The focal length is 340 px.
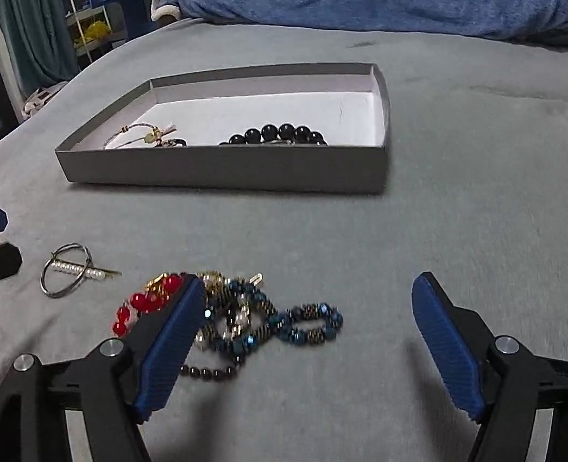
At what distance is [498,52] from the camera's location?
481 millimetres

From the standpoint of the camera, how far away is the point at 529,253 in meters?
0.156

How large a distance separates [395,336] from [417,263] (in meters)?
0.047

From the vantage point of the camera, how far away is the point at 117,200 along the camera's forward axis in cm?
24.9

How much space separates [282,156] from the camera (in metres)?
0.207

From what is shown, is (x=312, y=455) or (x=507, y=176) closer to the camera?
(x=312, y=455)

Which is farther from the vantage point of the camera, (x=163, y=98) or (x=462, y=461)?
(x=163, y=98)

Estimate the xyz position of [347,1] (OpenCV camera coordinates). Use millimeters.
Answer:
(163, -604, 724)

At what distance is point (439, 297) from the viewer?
0.095 m

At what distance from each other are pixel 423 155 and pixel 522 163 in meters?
0.088

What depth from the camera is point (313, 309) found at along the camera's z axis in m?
0.155

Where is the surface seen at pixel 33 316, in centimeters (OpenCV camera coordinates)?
(-16.1, 6.0, 16.6)

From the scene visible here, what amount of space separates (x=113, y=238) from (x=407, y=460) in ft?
0.712

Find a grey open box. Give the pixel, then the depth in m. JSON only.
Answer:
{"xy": [223, 168], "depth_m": 0.223}

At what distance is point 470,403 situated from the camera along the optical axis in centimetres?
6.3

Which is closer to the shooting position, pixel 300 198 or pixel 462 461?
pixel 462 461

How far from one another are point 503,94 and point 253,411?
0.426 m

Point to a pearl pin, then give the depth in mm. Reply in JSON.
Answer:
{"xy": [74, 268], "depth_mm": 193}

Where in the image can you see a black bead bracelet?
(280,135)

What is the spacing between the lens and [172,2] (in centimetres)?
83.9
